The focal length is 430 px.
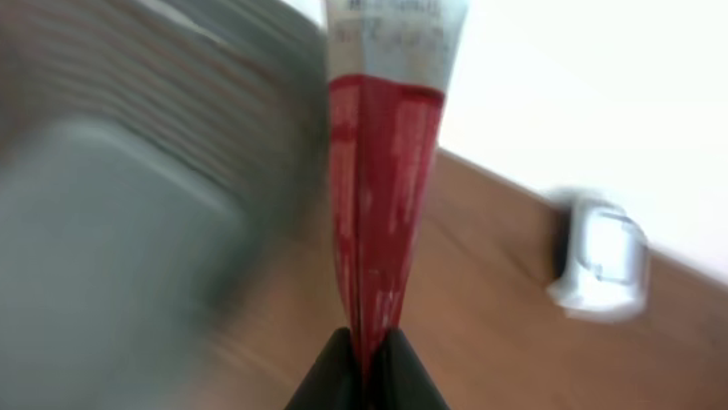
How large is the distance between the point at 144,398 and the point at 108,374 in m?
0.038

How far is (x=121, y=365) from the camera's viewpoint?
0.385 m

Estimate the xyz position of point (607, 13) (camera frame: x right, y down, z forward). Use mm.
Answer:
(217, -171, 381)

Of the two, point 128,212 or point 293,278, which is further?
point 293,278

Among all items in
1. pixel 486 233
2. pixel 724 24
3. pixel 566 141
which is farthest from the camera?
pixel 486 233

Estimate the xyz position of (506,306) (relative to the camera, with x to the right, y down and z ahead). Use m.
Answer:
(0.181, 0.129, 0.551)

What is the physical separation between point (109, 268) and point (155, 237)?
0.159 ft

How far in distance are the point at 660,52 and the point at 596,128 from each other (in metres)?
0.110

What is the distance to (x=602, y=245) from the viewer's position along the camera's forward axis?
0.538 m

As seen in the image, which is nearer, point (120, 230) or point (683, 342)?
point (120, 230)

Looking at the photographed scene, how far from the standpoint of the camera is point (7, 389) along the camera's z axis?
349 millimetres

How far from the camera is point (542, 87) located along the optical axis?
46.9 centimetres

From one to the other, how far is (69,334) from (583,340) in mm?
581

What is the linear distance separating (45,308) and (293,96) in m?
0.346

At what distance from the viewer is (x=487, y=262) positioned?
56.6 centimetres

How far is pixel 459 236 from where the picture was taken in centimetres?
56.9

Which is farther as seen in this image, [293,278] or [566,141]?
[566,141]

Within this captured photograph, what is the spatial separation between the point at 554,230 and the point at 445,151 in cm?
19.5

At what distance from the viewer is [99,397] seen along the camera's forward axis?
37.1 cm

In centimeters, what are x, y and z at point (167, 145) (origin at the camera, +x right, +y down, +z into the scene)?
(-21.4, -6.5, 46.7)

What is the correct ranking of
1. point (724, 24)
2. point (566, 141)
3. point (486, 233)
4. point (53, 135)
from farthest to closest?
point (486, 233)
point (566, 141)
point (53, 135)
point (724, 24)

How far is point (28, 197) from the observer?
1.317 feet

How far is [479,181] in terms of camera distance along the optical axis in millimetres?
613
